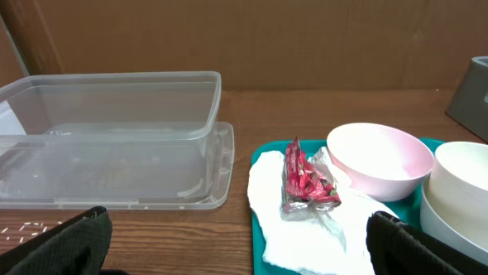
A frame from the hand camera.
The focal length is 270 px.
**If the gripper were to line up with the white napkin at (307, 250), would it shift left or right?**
Right.

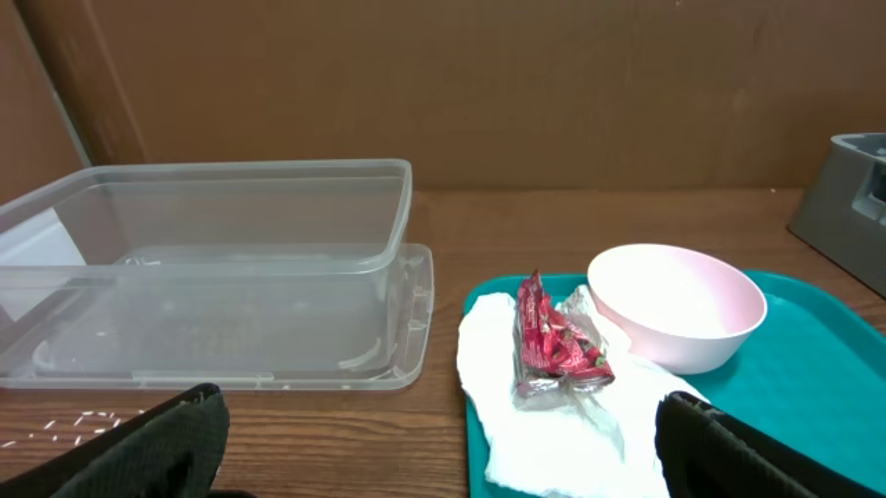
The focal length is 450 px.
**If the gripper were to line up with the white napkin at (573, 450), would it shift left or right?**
Right.

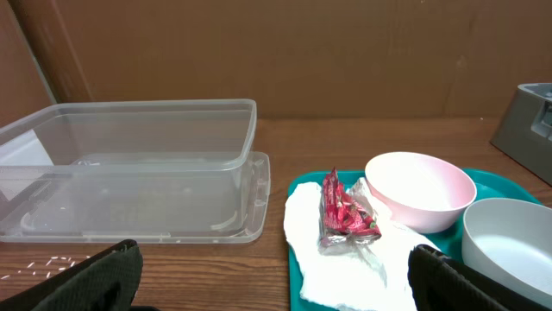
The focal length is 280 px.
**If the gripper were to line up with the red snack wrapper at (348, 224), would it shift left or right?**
Right.

